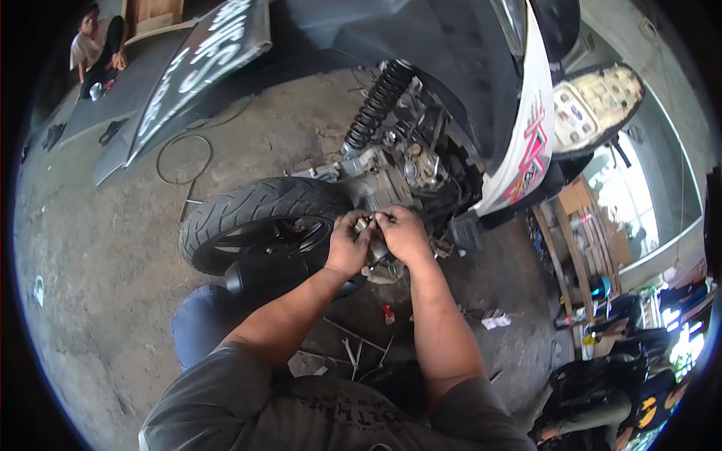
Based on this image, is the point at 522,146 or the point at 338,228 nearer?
the point at 522,146

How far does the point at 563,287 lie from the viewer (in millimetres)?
1383

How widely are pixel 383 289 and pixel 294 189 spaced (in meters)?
0.650

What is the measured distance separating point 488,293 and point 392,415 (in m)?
1.180

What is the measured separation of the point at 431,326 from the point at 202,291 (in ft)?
1.293

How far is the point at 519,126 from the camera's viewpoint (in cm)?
20.0

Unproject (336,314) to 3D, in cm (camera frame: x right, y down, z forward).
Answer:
(-11.9, 32.5, 80.9)

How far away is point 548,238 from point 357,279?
1816mm

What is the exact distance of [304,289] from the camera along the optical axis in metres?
0.366

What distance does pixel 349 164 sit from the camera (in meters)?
0.599

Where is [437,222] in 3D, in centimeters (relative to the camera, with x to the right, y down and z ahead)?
(17.1, -1.1, 56.5)

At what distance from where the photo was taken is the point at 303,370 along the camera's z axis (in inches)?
26.79

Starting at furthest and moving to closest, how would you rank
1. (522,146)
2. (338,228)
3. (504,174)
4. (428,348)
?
(338,228)
(428,348)
(504,174)
(522,146)

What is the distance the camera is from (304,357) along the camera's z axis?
69.5 centimetres

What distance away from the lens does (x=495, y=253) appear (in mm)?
1355

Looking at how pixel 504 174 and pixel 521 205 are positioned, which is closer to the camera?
pixel 504 174

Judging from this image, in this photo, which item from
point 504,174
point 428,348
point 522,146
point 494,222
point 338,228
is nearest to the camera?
point 522,146

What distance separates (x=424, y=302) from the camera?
0.361m

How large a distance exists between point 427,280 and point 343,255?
15.4 centimetres

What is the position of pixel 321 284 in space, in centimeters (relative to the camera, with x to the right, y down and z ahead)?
(-8.2, 9.8, 38.0)

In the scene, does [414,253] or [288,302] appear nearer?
[288,302]

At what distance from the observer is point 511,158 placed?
0.258m

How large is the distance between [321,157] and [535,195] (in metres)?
0.980
